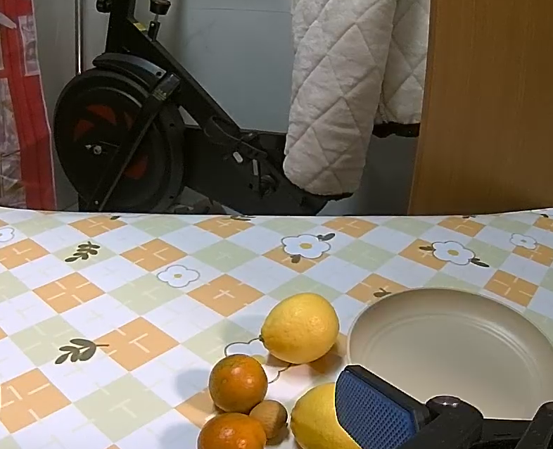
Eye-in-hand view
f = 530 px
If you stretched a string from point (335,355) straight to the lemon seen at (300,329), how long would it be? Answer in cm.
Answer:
5.4 cm
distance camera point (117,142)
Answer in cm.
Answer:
139.8 cm
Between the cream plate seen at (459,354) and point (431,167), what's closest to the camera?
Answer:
the cream plate seen at (459,354)
